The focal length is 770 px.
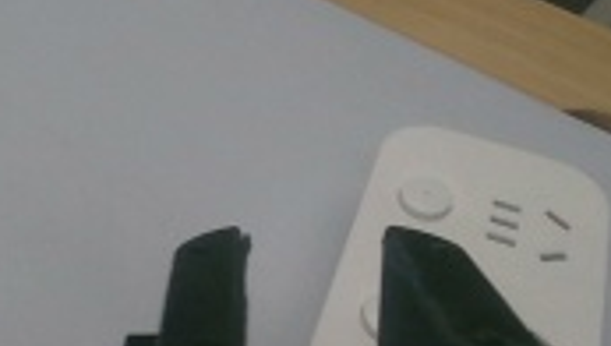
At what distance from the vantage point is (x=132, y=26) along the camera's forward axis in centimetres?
29.5

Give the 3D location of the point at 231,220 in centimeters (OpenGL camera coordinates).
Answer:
(-2.3, -1.5, -23.7)

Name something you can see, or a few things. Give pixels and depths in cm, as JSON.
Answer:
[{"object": "power strip", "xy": [489, 220], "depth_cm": 21.2}]

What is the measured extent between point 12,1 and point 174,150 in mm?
101

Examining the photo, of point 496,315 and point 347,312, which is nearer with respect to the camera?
point 496,315

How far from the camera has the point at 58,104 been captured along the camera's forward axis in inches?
10.30

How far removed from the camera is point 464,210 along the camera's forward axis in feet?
0.700

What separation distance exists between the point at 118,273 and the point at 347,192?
0.079 metres

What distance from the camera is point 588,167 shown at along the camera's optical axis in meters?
0.277

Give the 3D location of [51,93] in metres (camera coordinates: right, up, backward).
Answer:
(-0.089, 0.028, -0.265)

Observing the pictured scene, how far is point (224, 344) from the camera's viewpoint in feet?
0.245

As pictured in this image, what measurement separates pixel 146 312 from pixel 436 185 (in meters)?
0.088

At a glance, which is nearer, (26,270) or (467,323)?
(467,323)

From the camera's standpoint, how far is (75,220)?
0.229 metres

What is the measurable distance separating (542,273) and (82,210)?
133 millimetres

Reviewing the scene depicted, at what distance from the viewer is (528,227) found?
0.212 meters

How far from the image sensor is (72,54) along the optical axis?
11.04 inches

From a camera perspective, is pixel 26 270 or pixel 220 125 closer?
pixel 26 270
